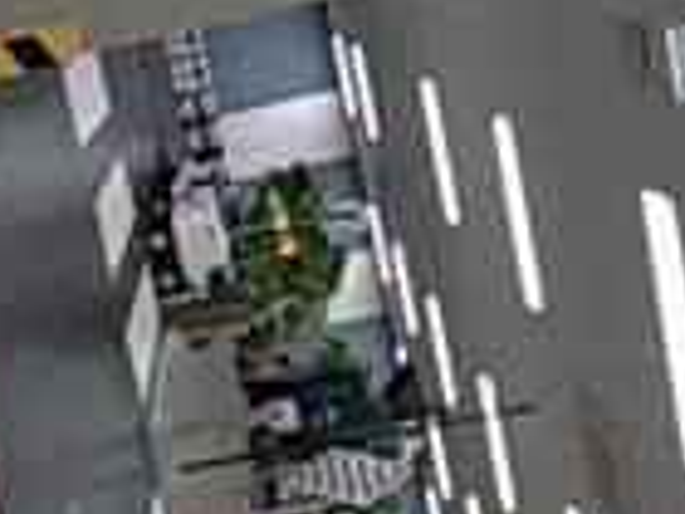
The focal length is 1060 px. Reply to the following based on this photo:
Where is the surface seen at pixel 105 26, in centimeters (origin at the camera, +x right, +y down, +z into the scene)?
(-52.7, -51.4, 229.4)

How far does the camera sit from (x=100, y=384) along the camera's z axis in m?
6.012

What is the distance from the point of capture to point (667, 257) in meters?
4.700

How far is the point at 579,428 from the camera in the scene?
7013 mm

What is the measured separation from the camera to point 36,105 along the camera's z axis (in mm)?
5763

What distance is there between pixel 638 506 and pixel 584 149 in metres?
2.002

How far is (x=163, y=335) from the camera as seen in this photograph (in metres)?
8.953

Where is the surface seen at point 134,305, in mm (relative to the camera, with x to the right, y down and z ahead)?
(-1542, 367, 7802)

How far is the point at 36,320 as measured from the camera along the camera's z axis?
4808 millimetres

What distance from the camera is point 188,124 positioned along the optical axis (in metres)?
11.723

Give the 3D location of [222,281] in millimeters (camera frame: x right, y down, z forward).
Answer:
(-1120, 222, 9827)

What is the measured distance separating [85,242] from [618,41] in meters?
3.329

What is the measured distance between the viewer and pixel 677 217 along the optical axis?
4.603 meters

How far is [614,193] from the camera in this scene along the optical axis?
5.293 metres

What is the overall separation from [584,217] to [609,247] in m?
0.332
